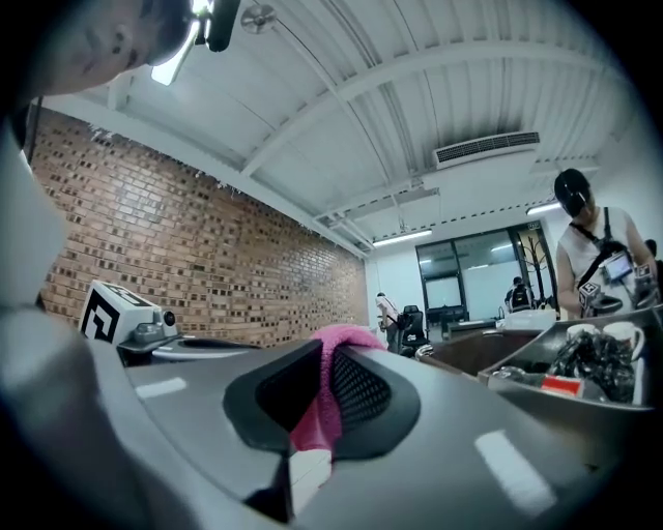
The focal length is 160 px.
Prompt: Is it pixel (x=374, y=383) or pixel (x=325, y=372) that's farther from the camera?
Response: pixel (x=325, y=372)

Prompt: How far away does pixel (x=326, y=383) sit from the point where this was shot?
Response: About 8.6 centimeters.

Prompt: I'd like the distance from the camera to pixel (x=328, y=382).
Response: Roughly 8.7 centimeters from the viewpoint.

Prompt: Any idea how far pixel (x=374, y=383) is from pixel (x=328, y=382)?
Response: Best guess: 3.9 centimeters.

